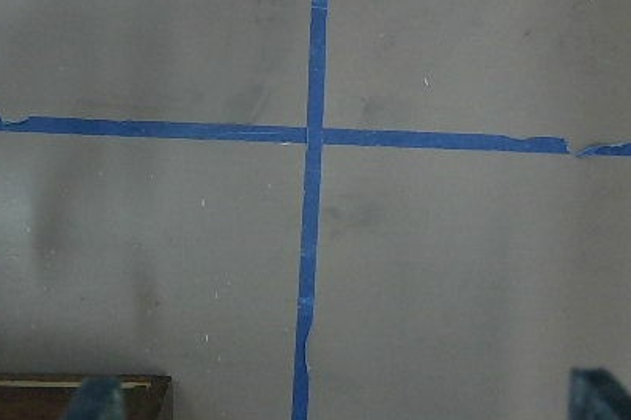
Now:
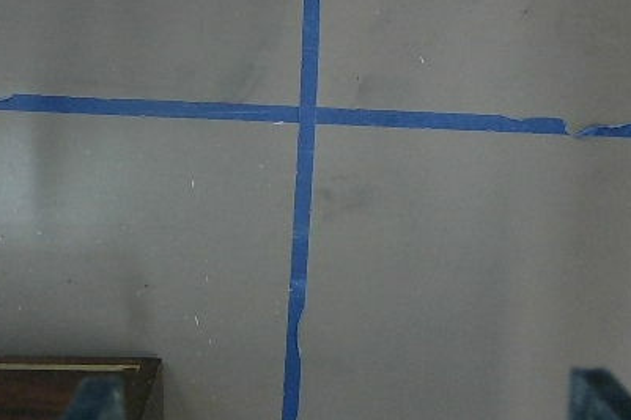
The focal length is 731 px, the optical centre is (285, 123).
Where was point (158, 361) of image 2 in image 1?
[168, 378]
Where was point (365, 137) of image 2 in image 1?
[371, 157]
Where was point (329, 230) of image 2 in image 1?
[336, 248]
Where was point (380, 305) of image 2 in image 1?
[386, 322]
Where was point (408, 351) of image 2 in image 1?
[414, 368]
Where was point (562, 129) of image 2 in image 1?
[563, 149]
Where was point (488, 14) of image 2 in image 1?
[490, 37]
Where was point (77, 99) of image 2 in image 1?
[91, 121]
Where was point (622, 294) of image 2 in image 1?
[625, 311]
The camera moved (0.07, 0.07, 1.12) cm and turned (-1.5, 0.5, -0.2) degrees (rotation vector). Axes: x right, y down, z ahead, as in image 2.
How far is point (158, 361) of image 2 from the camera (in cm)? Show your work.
Match in image 1: (168, 378)
Lens distortion: small
Without the rotation = (168, 378) rotated by (1.5, -0.5, 0.2) degrees = (162, 357)
Parallax in x = 162 − 158 = 4 px, too small to triangulate
Estimated depth ≈ 44.6 cm
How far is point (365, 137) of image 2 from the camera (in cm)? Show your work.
Match in image 1: (371, 157)
Lens distortion: small
Without the rotation = (371, 157) rotated by (1.5, -0.5, 0.2) degrees = (364, 138)
Parallax in x = 364 − 365 = -1 px, too small to triangulate
Estimated depth ≈ 43.3 cm
